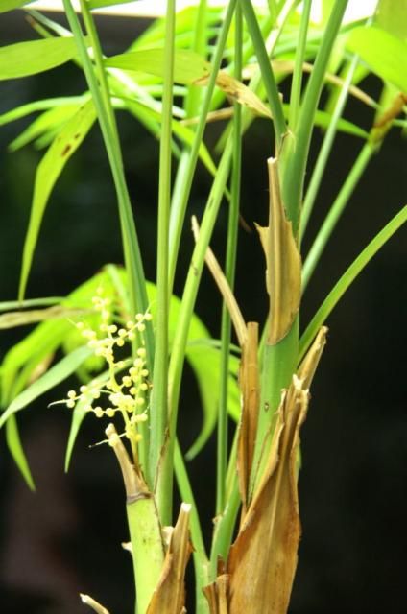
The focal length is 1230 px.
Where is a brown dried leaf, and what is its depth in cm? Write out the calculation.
Location: (272, 522)
Edges: (254, 610), (297, 378)
Size in pixels = √((297 − 254)² + (610 − 378)²) = 236 px
Physical size ≈ 12.8 cm
Distance from the camera = focal length × physical size / size in pixels = 1230 × 12.8 / 236 = 66.7 cm
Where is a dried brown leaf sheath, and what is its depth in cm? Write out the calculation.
Location: (249, 411)
Edges: (243, 514), (252, 322)
Size in pixels = √((252 − 243)² + (514 − 322)²) = 192 px
Physical size ≈ 10.9 cm
Distance from the camera = focal length × physical size / size in pixels = 1230 × 10.9 / 192 = 69.8 cm
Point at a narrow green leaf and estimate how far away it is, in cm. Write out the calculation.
Location: (51, 177)
Edges: (18, 296), (89, 101)
Size in pixels = √((89 − 18)² + (296 − 101)²) = 208 px
Physical size ≈ 13.4 cm
Distance from the camera = focal length × physical size / size in pixels = 1230 × 13.4 / 208 = 79.2 cm
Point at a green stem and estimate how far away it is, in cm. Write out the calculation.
Location: (185, 326)
Edges: (165, 522), (228, 139)
Size in pixels = √((228 − 165)² + (522 − 139)²) = 388 px
Physical size ≈ 22.8 cm
Distance from the camera = focal length × physical size / size in pixels = 1230 × 22.8 / 388 = 72.3 cm
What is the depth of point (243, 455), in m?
0.687
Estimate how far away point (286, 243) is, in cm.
66.3
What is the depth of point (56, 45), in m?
0.732
